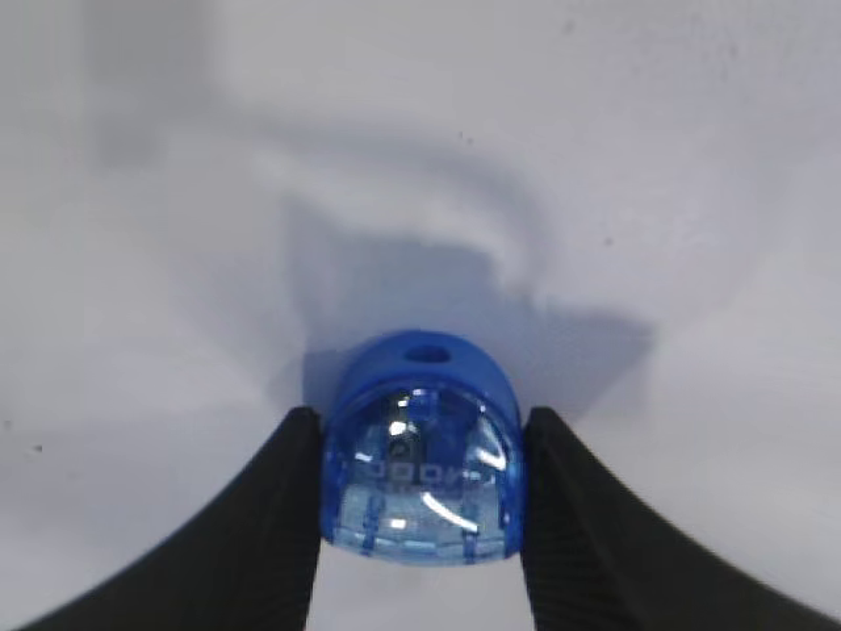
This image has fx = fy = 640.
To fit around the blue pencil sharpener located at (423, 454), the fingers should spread 3.2 cm.
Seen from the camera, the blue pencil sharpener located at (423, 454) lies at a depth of 10.4 cm.
